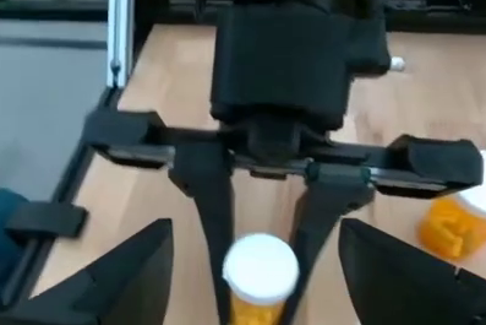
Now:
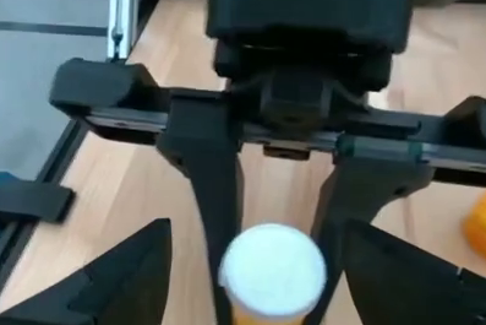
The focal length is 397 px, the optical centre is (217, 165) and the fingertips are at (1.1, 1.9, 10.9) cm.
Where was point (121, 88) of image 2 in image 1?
[140, 132]
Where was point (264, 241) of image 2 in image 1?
[253, 247]
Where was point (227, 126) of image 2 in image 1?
[222, 159]
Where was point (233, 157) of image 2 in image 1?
[227, 180]
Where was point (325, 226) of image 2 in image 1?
[298, 234]
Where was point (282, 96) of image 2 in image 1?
[264, 140]
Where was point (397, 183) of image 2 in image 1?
[350, 200]
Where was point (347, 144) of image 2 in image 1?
[314, 170]
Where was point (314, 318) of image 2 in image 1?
[291, 303]
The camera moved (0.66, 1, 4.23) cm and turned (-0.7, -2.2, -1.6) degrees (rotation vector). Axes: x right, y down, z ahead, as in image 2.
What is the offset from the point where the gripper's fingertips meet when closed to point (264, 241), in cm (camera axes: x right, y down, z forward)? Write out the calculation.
In image 1: (253, 247)
Lens distortion: small
Corrected for the turn = (253, 247) rotated by (0.7, 2.2, 1.6) degrees = (266, 243)
Shift in x = 266 − 264 = 2 px, too small to triangulate
Depth by eye ≈ 10.5 cm
Right of the camera = (x − centre x) × depth ÷ focal length = (264 − 217) × 10.5 ÷ 397 = 1.2 cm
Down from the camera = (y − centre y) × depth ÷ focal length = (241 − 165) × 10.5 ÷ 397 = 2.0 cm
From the fingertips = (right, down, depth) − fingertips = (1.2, 2.0, 10.5) − (1.1, 1.9, 10.9) = (0.1, 0.1, -0.4) cm
Is that point where the fingertips would close? yes
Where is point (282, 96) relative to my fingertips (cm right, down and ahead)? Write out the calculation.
In image 1: (264, 140)
Lens distortion: small
Corrected for the turn = (264, 140) rotated by (0.7, 2.2, 1.6) degrees = (280, 137)
Shift in y = 137 − 96 = 41 px
Pixels from centre = 137 − 165 = -28 px
Depth = (focal length × move down − pixels from centre × move ahead) ÷ shift = (397 × 1 − (-28) × 4.23) ÷ 41 = (397 − (-118.44)) ÷ 41 = 515.44 ÷ 41 = 12.6 cm
Right of the camera = (x − centre x) × depth ÷ focal length = (282 − 217) × 12.6 ÷ 397 = 2.1 cm
Down from the camera = (y − centre y) × depth ÷ focal length = (96 − 165) × 12.6 ÷ 397 = -2.2 cm
From the fingertips = (right, down, depth) − fingertips = (2.1, -2.2, 12.6) − (1.1, 1.9, 10.9) = (1.0, -4.1, 1.7) cm
Is that point where the fingertips would close? no
